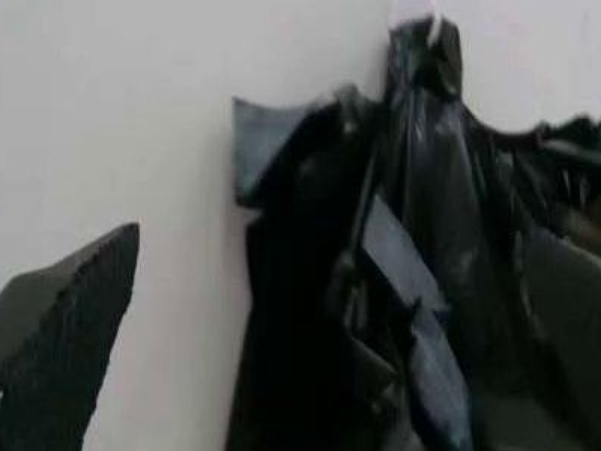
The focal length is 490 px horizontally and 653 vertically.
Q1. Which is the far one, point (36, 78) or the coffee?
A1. not in view

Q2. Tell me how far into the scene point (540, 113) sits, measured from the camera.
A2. about 56.9 cm

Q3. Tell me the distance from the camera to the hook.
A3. about 47.3 cm

